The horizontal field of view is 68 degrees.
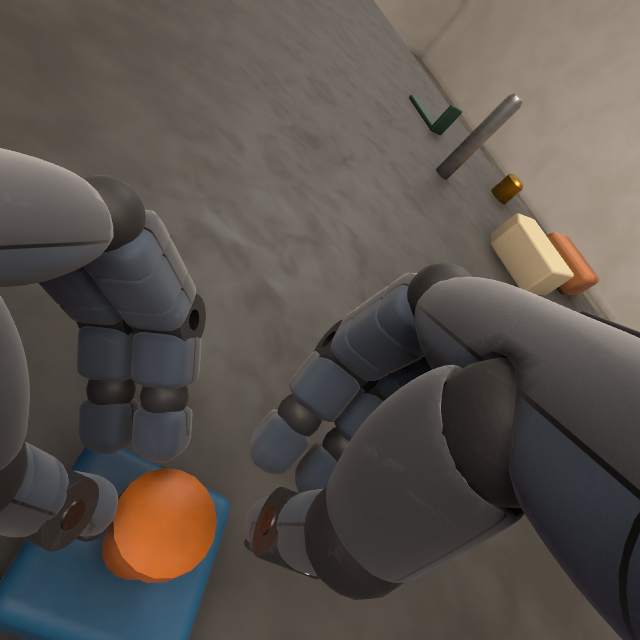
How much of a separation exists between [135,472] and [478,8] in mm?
5893

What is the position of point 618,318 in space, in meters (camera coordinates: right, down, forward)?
(2.443, -0.012, 3.840)

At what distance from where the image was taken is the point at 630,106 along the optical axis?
3.80m

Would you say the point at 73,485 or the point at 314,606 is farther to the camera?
the point at 314,606

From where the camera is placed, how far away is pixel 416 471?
7.2 cm

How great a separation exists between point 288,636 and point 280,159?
0.35m

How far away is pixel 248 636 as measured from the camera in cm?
18.6

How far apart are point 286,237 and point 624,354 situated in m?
0.31

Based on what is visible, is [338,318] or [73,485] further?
[338,318]

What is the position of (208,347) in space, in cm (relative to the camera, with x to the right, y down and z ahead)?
(-6.0, 1.5, 25.4)

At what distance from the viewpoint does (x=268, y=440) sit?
0.14 metres

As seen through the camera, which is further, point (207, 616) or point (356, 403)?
point (207, 616)

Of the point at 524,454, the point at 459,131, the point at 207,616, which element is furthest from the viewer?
the point at 459,131

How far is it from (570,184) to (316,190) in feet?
14.57

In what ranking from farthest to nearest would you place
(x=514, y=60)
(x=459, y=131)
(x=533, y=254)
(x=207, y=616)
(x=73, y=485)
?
(x=514, y=60) > (x=459, y=131) > (x=533, y=254) > (x=207, y=616) > (x=73, y=485)

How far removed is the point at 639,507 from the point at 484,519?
0.090 feet

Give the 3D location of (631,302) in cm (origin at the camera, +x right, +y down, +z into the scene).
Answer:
(250.6, -14.1, 377.5)

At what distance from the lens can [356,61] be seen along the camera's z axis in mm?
733

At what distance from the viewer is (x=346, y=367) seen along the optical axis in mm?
145

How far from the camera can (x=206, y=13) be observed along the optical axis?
496mm

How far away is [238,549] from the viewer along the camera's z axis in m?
0.20

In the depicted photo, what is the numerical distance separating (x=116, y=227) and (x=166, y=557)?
9.3cm

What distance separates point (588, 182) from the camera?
4.02m
